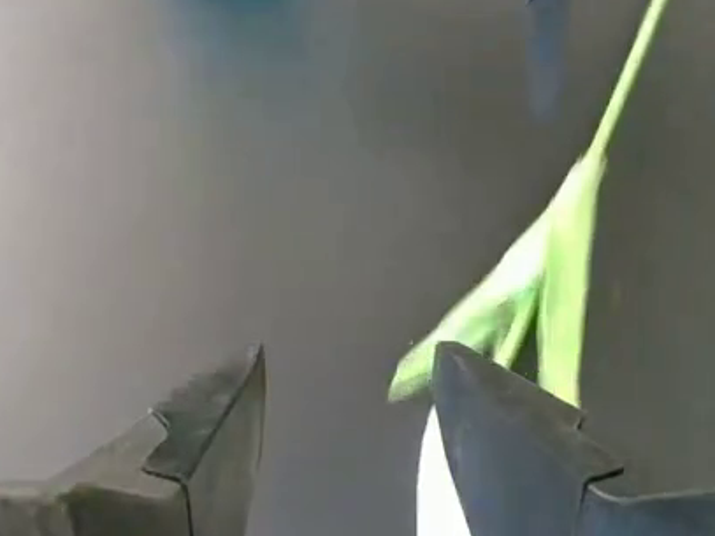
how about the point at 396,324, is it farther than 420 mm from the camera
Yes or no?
no
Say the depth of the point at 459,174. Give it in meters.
0.214
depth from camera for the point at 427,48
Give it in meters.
0.227
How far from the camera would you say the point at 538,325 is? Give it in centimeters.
19.8
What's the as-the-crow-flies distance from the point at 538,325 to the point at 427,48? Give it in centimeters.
11.5
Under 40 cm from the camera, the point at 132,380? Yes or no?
yes
